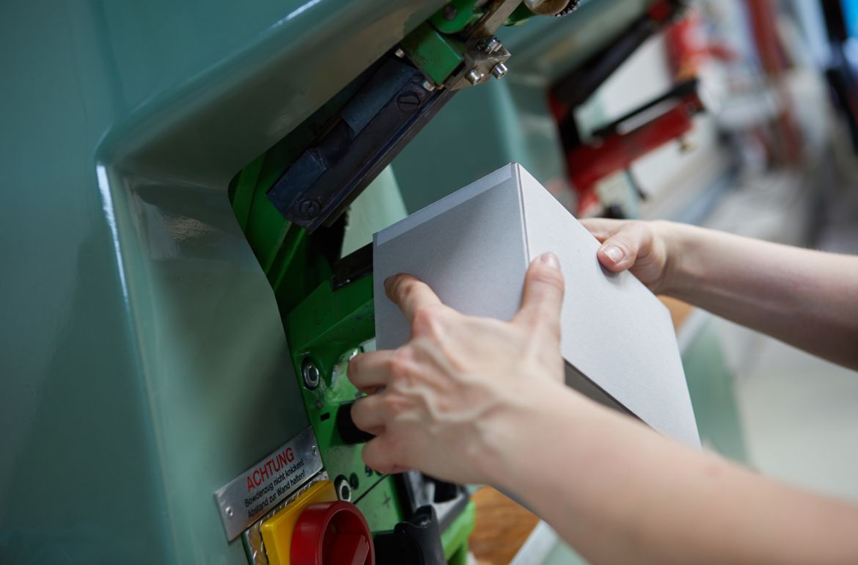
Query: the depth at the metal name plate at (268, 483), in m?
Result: The metal name plate at (268, 483) sits about 0.906 m away.
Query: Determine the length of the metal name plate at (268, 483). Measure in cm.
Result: That's around 9.5 cm.
